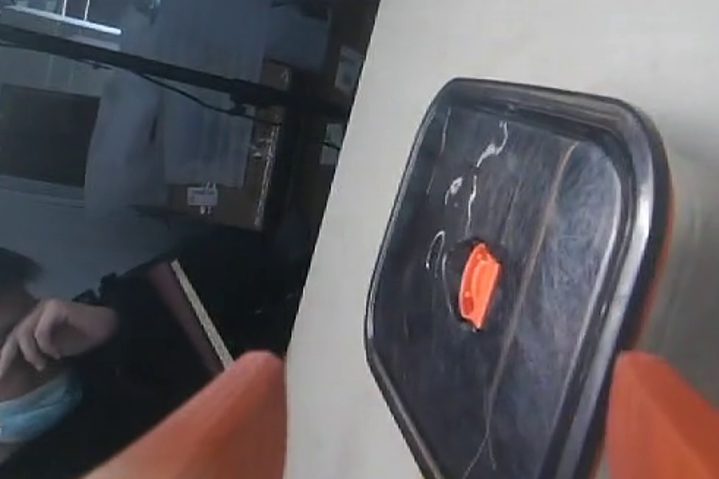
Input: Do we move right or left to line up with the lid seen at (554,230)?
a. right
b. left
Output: a
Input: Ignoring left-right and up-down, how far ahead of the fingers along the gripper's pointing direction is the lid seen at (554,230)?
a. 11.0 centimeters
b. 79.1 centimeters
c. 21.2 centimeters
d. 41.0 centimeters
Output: a
